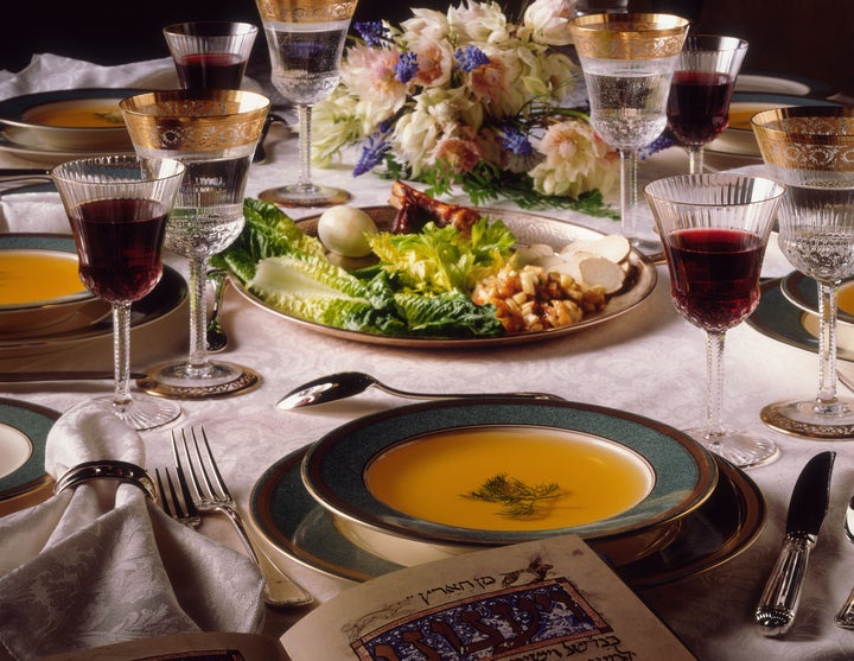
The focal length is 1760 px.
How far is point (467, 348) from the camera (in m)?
1.22
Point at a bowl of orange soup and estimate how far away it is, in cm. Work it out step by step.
Location: (504, 472)
Endpoints: (305, 476), (714, 472)
Size in the image = √((714 - 305)² + (476 - 472)²) = 409 px
True size ≈ 22.3 cm
Distance from the camera = focal length · true size / size in the image = 1760 · 22.3 / 409 = 96.0 cm
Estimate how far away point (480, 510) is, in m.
0.93
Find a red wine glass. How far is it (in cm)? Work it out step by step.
Location: (718, 275)
Endpoints: (708, 176), (732, 463)
Size in the image = √((732 - 708)² + (463 - 176)²) = 288 px
True size ≈ 17.1 cm
Distance from the camera = focal length · true size / size in the image = 1760 · 17.1 / 288 = 104.5 cm
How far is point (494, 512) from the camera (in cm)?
92.7
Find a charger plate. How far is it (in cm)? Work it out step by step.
Location: (361, 565)
Endpoints: (254, 522), (756, 533)
Size in the image = √((756 - 254)² + (533 - 522)²) = 502 px
True size ≈ 26.3 cm
Distance from the camera = focal length · true size / size in the image = 1760 · 26.3 / 502 = 92.2 cm
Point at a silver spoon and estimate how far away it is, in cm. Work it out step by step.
Location: (362, 383)
Endpoints: (279, 400), (561, 398)
Size in the image = √((561 - 279)² + (400 - 398)²) = 282 px
True size ≈ 18.0 cm
Distance from the camera = focal length · true size / size in the image = 1760 · 18.0 / 282 = 112.3 cm
